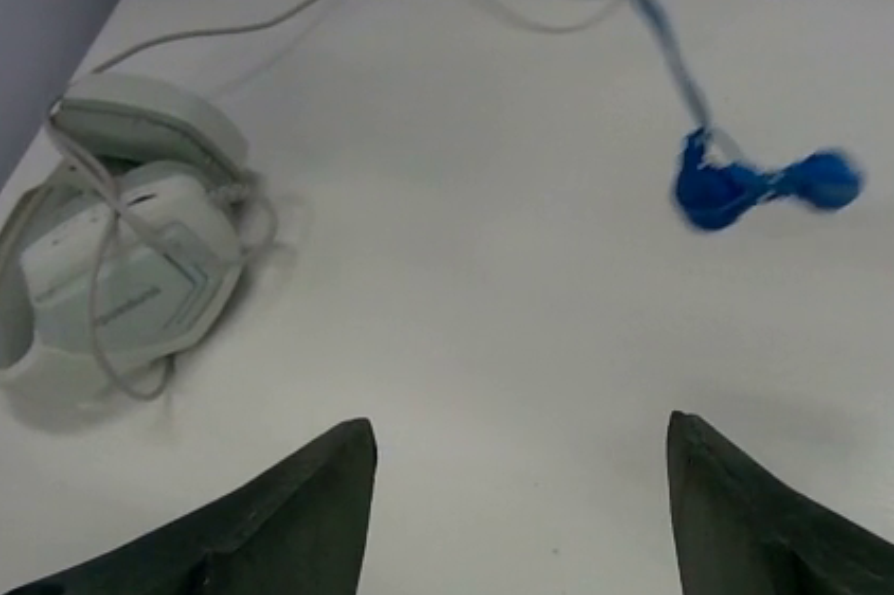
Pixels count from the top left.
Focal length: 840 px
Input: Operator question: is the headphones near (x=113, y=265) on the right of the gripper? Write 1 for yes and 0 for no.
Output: 0
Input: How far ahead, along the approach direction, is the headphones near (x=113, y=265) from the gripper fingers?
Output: about 20.2 centimeters
